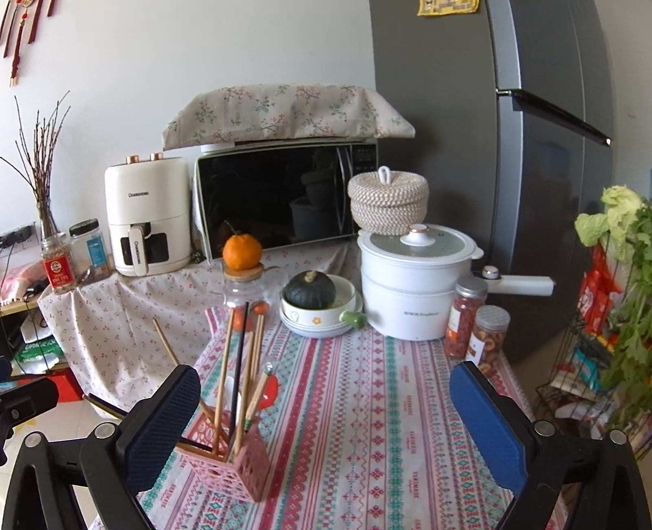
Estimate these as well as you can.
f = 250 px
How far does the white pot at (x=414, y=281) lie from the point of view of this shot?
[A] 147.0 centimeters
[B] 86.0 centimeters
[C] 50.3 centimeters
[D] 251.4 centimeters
C

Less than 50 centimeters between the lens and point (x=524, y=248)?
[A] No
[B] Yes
A

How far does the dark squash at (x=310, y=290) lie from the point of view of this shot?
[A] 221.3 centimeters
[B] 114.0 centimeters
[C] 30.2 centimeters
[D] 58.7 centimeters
D

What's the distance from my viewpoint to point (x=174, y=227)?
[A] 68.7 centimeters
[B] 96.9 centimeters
A

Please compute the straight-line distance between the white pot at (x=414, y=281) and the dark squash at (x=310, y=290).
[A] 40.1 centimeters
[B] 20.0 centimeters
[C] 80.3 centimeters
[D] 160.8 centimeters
B

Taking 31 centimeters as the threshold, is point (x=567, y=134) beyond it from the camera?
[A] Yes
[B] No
A

